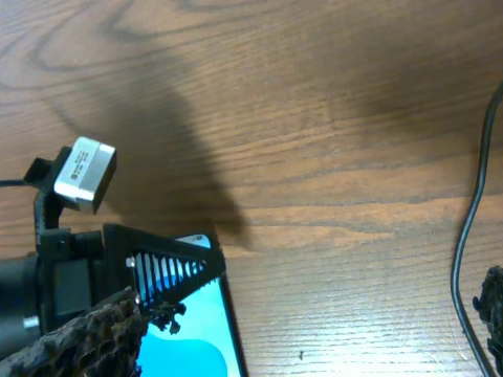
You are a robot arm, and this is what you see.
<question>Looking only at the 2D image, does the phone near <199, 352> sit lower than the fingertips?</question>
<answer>yes</answer>
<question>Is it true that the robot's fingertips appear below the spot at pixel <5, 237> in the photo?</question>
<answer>yes</answer>
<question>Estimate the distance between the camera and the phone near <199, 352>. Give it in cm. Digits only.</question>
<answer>26.4</answer>
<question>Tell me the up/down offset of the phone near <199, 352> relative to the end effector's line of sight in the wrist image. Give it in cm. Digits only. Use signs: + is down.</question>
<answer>15.6</answer>
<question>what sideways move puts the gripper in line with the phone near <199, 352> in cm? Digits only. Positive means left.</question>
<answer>7.7</answer>
